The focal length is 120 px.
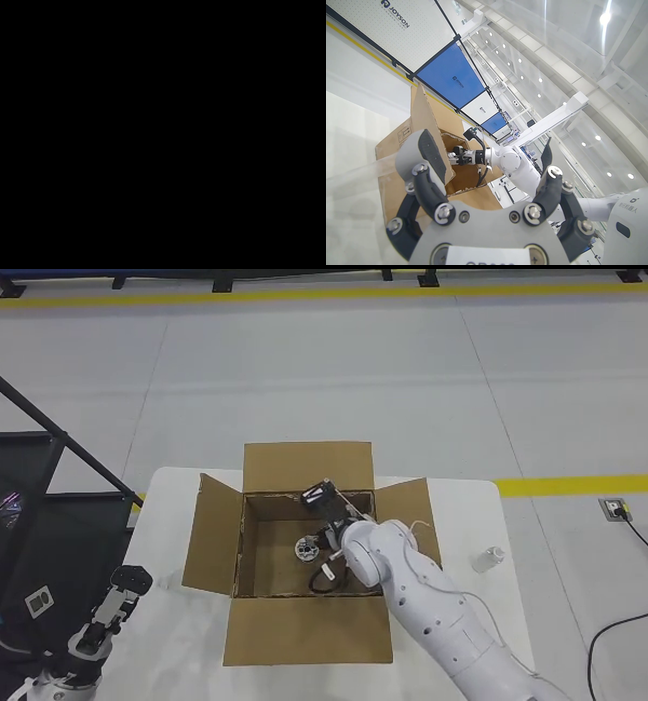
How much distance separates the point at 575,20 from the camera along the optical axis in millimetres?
3413

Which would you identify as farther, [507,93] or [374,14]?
[507,93]

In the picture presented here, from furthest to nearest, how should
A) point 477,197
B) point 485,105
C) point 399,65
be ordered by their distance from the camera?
point 485,105
point 399,65
point 477,197

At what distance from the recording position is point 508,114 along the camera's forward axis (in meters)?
7.01

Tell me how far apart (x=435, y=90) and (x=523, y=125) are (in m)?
5.36

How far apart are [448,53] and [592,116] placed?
568.1 cm

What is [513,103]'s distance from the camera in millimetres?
7055

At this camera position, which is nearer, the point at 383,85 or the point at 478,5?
the point at 383,85

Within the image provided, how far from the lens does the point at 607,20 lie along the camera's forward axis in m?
2.66

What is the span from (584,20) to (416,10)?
4.55m

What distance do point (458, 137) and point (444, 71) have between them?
7.231 feet

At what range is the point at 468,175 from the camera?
56.3 centimetres

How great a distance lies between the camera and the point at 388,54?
166.4 centimetres

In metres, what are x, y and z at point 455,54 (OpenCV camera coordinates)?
(-0.609, -1.396, 2.086)

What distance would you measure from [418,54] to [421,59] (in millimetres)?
84

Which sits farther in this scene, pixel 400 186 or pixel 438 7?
pixel 438 7

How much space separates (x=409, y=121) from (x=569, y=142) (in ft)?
24.36

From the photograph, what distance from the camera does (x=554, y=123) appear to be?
4.99 m

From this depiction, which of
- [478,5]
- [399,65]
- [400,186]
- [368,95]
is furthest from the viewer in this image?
[478,5]

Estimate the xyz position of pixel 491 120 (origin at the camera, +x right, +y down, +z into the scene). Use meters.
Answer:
(0.090, -0.430, 4.382)

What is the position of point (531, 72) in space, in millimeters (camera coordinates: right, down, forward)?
(2144, -3049, 5988)

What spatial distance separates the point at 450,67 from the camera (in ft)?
7.37

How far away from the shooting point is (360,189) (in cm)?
26.5
